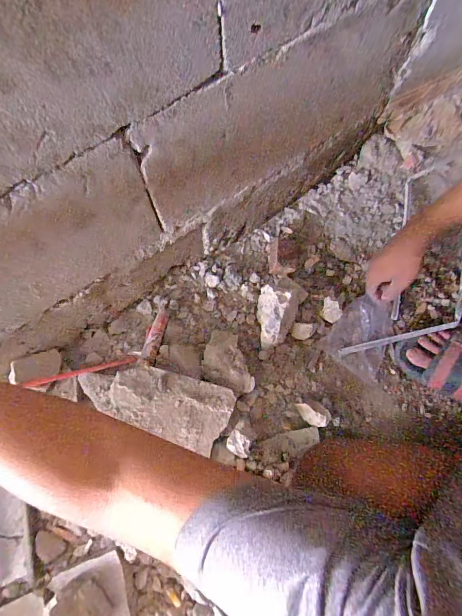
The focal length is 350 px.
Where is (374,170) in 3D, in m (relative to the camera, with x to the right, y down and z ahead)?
(0.303, -0.290, 0.731)

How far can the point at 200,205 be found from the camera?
535 mm

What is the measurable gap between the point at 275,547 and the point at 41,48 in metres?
0.366

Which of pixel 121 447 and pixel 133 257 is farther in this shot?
pixel 133 257

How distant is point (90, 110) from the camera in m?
0.314

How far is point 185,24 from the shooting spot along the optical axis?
309 mm

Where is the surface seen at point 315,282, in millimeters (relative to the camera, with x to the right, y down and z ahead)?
(166, -50, 683)

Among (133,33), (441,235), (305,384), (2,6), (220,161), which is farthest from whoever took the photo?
(441,235)

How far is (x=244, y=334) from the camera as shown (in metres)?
0.649

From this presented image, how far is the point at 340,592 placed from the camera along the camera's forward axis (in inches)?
6.33

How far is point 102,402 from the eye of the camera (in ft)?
1.867

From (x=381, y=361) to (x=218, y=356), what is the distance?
0.995 ft

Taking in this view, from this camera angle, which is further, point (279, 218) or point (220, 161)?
point (279, 218)

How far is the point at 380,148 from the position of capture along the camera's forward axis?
719mm

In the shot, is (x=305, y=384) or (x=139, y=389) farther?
(x=305, y=384)

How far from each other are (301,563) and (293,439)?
42.6 cm

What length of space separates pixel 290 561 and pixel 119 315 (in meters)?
0.534

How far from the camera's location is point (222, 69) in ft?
1.200

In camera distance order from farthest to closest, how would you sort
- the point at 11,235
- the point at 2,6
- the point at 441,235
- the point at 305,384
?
the point at 441,235
the point at 305,384
the point at 11,235
the point at 2,6

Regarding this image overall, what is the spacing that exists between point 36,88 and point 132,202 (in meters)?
0.178

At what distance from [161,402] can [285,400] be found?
8.58 inches

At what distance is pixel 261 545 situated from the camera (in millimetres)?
183

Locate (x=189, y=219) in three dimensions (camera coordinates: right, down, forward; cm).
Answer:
(-6.6, -13.8, 54.1)
